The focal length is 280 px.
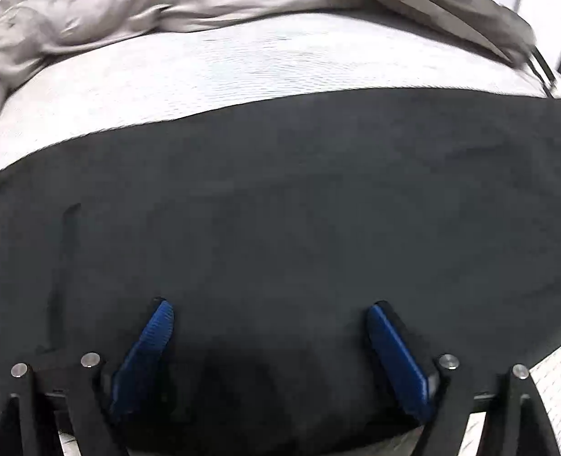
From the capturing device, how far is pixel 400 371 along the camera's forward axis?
0.266 feet

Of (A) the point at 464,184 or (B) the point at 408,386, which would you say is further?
(A) the point at 464,184

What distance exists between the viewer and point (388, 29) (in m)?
0.443

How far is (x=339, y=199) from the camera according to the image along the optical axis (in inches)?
6.35

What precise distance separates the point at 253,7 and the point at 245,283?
0.491m

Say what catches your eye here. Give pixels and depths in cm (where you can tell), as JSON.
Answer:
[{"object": "crumpled beige blanket", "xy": [118, 5]}, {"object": "black pants", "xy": [277, 223]}, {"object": "white mattress", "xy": [287, 64], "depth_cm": 29.9}]

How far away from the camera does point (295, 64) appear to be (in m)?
0.299

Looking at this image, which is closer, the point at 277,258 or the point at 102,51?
the point at 277,258

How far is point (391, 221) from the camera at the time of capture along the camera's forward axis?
0.153m

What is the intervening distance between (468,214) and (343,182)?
0.291ft

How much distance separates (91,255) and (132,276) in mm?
37

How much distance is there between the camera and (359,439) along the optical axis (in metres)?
0.094

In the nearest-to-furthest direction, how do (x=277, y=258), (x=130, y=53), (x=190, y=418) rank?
(x=190, y=418) < (x=277, y=258) < (x=130, y=53)

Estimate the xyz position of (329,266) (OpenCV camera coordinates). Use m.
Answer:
(0.025, 0.019, 0.139)

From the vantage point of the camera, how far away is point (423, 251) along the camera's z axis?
0.143m

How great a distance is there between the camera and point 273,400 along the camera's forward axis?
106 mm

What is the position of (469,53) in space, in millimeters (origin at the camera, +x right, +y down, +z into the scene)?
(441, -404, 444)
